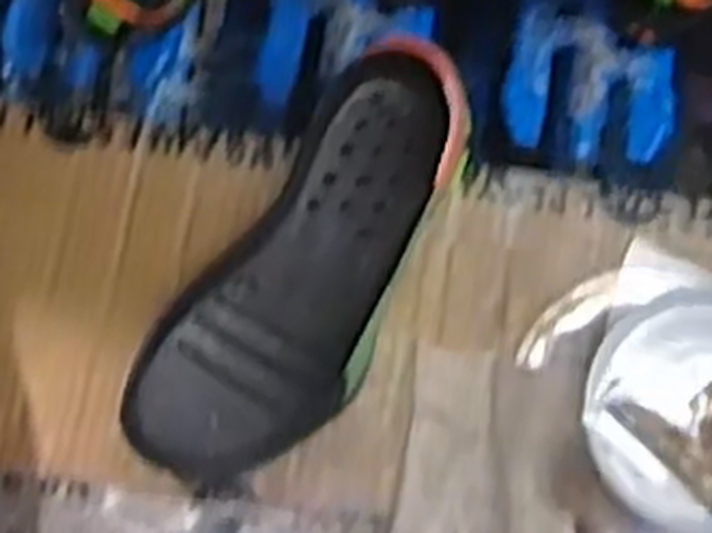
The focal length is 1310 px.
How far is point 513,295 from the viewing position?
66.3 centimetres

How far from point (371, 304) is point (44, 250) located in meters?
0.17

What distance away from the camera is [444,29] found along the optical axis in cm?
72.8

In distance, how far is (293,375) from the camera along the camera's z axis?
2.101 ft

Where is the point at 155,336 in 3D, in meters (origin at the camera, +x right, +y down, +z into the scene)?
(-0.093, 0.032, 0.637)

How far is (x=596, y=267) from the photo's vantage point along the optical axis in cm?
66.5

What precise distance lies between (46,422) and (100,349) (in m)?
0.04

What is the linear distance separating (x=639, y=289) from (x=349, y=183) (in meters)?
0.16

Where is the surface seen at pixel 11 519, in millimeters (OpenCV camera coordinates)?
(-162, 119, 657)

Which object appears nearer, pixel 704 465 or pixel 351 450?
pixel 704 465

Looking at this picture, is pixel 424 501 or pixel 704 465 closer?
pixel 704 465

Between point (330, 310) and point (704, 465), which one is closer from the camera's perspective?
point (704, 465)

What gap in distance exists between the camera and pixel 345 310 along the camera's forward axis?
0.65 m

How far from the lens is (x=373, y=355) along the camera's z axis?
661 mm

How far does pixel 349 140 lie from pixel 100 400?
0.18 meters

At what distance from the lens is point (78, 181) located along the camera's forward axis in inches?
26.79

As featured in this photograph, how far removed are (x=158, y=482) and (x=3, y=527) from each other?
0.242 ft

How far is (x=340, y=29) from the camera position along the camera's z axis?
0.72 m

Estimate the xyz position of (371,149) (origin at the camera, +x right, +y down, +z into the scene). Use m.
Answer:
(0.008, -0.059, 0.656)

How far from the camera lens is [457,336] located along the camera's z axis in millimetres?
658

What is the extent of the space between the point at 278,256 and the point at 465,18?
0.18m
